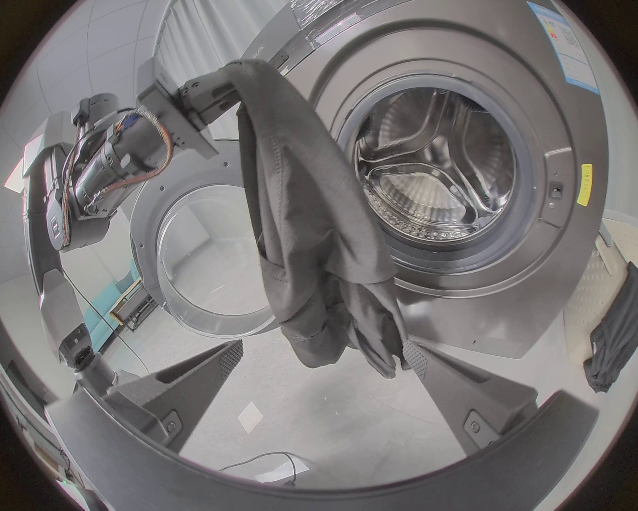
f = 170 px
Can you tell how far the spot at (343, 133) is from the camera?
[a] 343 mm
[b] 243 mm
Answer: b
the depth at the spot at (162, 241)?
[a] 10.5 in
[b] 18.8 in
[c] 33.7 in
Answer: a
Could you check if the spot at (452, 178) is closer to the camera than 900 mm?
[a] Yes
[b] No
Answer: a
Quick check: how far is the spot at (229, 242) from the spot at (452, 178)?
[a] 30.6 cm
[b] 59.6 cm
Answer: b
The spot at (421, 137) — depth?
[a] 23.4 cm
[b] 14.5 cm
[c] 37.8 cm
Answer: c
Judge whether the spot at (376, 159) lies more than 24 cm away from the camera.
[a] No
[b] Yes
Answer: b
